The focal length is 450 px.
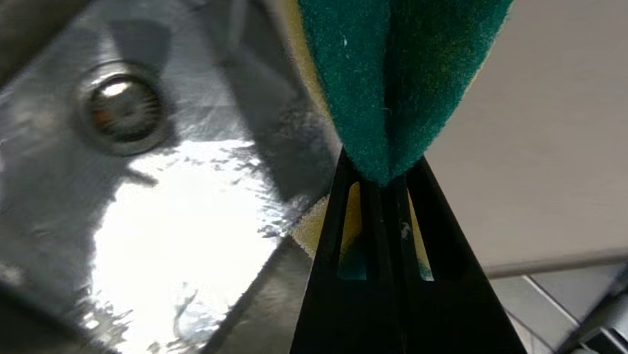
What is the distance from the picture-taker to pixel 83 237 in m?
0.552

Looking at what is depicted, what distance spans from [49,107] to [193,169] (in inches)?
6.99

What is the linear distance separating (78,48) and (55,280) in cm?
27.4

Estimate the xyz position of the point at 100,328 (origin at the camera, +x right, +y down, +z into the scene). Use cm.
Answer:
(-25.2, 17.9, 55.1)

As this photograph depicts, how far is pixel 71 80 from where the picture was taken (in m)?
0.544

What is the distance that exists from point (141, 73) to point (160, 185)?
0.469ft

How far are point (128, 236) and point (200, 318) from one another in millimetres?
137

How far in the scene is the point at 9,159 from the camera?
0.524 metres

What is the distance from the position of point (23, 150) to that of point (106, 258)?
0.155 m

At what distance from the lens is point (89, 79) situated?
552mm

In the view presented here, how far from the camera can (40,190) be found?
538 mm

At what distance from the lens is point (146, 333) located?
567mm

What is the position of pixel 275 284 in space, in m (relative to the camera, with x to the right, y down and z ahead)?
(-0.050, 0.142, 0.602)

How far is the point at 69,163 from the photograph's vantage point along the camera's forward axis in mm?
551

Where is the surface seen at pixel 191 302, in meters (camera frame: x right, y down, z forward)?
(-0.156, 0.159, 0.585)

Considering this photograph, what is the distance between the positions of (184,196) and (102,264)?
4.83 inches

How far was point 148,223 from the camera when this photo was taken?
57.6cm

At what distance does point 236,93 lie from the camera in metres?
0.611
